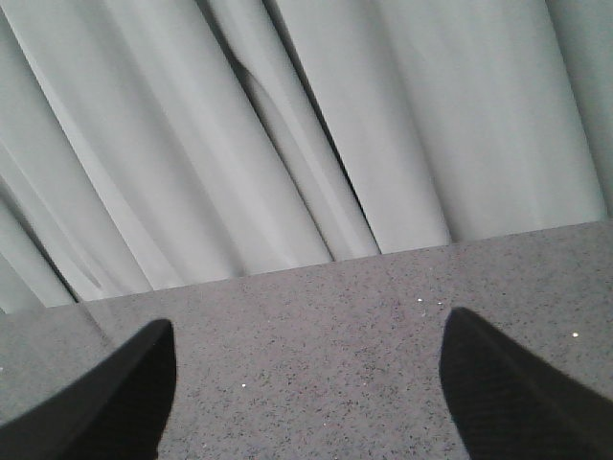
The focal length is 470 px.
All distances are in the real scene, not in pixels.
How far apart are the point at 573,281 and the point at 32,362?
0.815 m

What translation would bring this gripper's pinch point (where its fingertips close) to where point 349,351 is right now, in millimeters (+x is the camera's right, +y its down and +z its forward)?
(40, 104, 368)

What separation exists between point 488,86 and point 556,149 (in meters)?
0.096

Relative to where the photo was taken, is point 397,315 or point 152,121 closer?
point 397,315

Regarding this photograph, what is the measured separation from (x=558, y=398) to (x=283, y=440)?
0.386 metres

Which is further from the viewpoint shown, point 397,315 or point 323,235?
point 323,235

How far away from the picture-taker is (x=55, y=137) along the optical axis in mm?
764

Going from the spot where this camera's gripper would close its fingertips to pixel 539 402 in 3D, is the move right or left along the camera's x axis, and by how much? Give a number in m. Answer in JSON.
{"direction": "right", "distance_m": 0.035}

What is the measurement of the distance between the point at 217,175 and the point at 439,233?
0.332 meters

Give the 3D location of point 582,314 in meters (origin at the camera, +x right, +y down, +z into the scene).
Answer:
(0.234, 0.081, 0.405)

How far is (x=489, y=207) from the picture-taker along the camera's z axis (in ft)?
1.888

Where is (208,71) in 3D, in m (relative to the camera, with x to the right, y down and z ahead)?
(-0.129, -0.189, 0.598)

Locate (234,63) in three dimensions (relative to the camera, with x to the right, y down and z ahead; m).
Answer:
(-0.097, -0.201, 0.605)

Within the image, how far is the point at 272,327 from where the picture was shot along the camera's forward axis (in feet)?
1.922

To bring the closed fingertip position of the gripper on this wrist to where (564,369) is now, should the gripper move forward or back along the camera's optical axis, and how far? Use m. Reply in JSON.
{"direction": "forward", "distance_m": 0.248}

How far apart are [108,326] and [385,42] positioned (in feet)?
2.054

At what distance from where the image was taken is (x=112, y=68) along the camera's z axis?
647mm

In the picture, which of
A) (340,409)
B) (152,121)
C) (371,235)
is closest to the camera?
(340,409)

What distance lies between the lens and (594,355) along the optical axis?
0.364 meters

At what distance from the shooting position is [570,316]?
40.8cm

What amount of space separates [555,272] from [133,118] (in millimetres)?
573

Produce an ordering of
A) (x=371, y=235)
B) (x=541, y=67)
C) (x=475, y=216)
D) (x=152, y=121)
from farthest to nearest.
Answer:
(x=152, y=121), (x=371, y=235), (x=475, y=216), (x=541, y=67)

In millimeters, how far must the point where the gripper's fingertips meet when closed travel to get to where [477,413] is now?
40

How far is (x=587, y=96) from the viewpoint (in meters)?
0.477

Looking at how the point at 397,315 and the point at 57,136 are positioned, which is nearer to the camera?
the point at 397,315

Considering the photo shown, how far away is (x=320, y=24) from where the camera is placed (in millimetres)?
515

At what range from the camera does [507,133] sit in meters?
0.511
